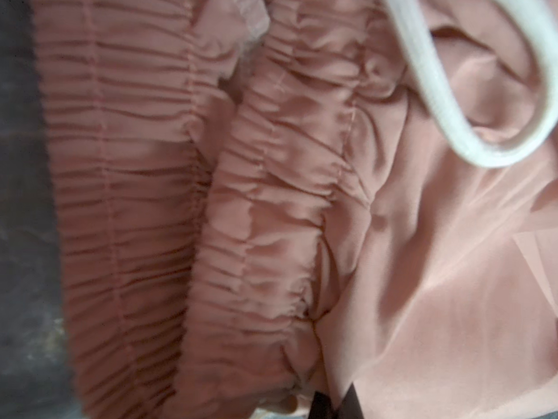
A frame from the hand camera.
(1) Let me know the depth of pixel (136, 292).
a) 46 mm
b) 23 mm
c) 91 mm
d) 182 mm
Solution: c
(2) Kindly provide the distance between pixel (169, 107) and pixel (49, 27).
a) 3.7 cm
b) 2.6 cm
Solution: b
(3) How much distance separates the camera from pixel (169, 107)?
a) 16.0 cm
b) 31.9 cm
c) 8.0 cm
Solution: c
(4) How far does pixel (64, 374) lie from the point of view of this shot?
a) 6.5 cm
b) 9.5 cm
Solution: b
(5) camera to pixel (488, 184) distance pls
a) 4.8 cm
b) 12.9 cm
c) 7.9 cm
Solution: c
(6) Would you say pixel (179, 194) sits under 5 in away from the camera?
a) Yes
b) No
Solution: a
